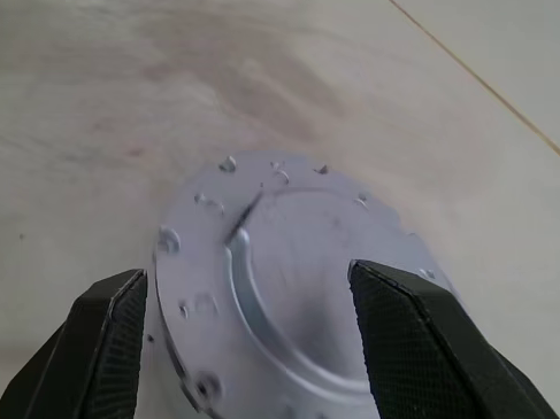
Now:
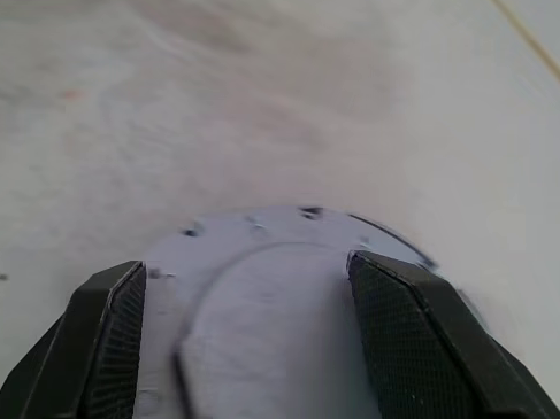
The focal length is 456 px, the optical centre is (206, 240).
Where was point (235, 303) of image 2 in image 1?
hidden
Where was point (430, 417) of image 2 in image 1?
on the gripper
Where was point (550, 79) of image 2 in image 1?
[500, 113]
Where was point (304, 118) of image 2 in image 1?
[352, 156]
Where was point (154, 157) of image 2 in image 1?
hidden
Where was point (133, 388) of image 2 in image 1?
on the gripper
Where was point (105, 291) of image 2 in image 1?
on the gripper
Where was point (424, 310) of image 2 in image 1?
on the gripper
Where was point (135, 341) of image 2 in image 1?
on the gripper
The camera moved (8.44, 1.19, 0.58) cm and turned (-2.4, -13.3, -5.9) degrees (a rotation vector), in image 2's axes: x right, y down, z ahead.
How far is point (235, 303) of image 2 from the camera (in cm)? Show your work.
Same point in image 1: hidden, so can't triangulate
Depth by eye ~ 9.6 cm
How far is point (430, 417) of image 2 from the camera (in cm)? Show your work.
Same point in image 1: it moves with the camera, so can't triangulate
Depth by eye ~ 6.6 cm
